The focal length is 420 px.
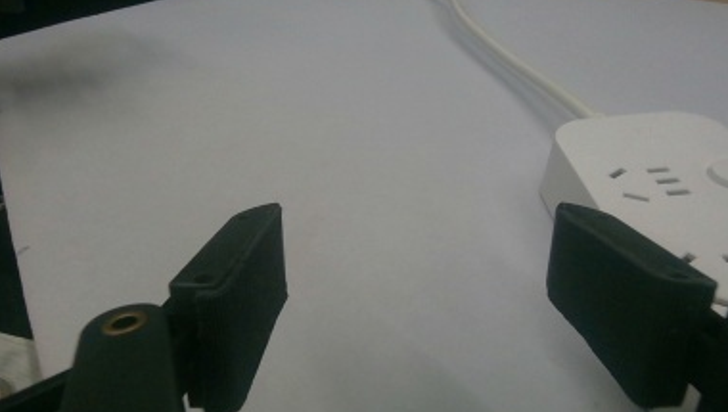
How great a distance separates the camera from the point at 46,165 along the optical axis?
248 millimetres

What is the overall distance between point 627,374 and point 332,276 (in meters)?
0.109

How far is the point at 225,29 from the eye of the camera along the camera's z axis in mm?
408

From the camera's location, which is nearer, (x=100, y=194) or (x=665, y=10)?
(x=100, y=194)

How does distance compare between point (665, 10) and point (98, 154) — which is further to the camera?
point (665, 10)

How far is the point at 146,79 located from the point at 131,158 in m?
0.119

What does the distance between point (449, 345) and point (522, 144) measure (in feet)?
0.409

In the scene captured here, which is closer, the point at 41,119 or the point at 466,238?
the point at 466,238

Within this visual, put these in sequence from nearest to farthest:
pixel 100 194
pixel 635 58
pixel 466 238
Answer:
1. pixel 466 238
2. pixel 100 194
3. pixel 635 58

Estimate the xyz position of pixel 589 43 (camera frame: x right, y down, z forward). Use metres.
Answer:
(0.165, -0.120, 0.300)

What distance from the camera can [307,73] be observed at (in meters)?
0.311

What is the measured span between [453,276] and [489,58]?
202 millimetres

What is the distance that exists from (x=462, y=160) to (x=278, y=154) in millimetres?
100

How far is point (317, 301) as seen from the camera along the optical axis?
156mm

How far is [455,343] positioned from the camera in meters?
0.138

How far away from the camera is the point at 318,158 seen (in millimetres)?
226

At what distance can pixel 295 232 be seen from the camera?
0.606ft

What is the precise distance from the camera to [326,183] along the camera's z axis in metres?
0.209

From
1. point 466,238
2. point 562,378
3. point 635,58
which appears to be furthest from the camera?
point 635,58

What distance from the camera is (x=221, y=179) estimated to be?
0.221 metres

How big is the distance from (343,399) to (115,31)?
46.6 centimetres

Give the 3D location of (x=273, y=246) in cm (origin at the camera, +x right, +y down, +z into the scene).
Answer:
(-1.9, 0.8, 8.8)

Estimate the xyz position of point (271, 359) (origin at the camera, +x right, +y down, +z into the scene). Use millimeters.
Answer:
(-31, 51, 140)
